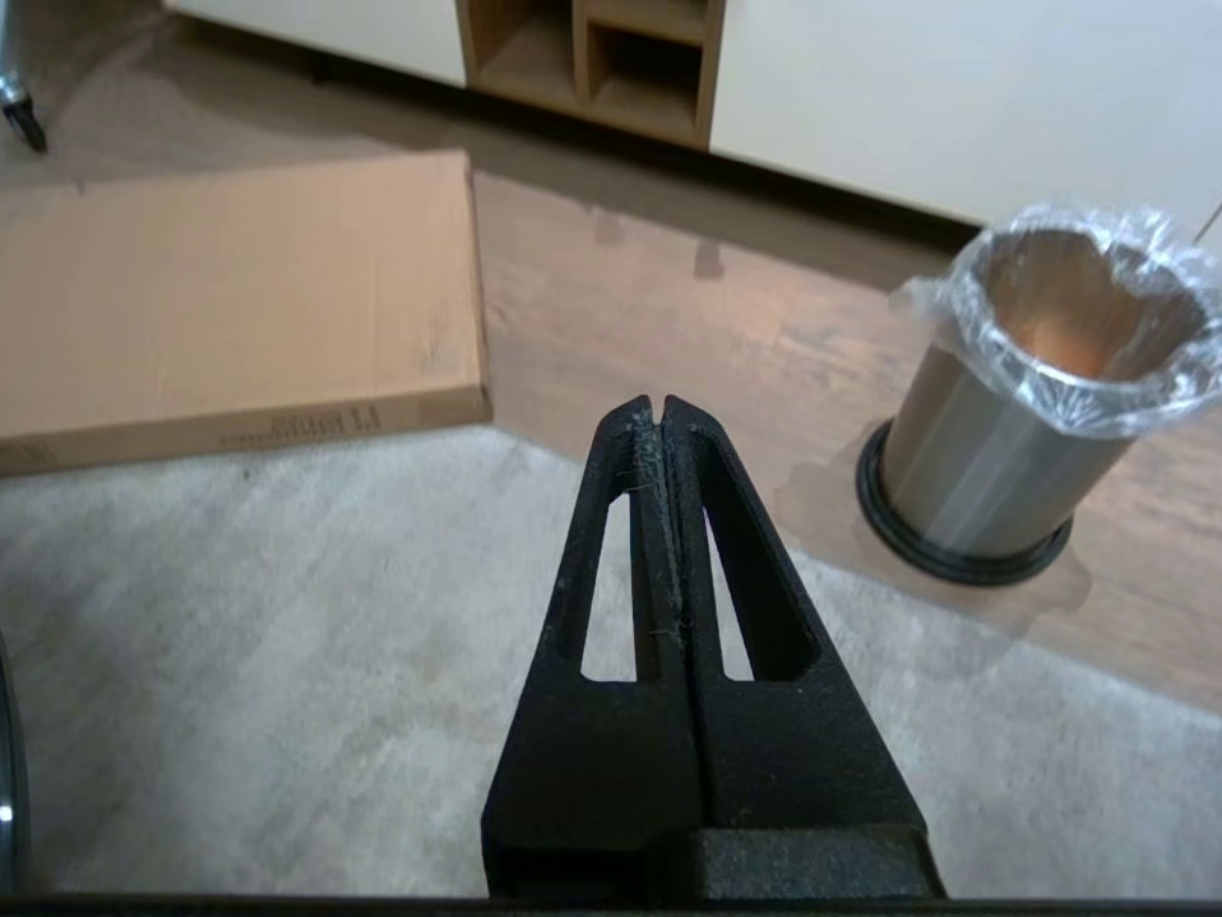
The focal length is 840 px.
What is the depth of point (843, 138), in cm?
103.5
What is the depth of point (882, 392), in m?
1.046
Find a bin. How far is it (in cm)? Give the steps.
Location: (1104, 334)
Endpoints: (864, 512), (1199, 251)
Span in pixels = √((1199 − 864)² + (512 − 251)²) = 425 px
Real span ≈ 38.6 cm
Distance = focal length × real span ÷ span in pixels = 840 × 38.6 ÷ 425 = 76.3 cm
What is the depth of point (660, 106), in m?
1.169
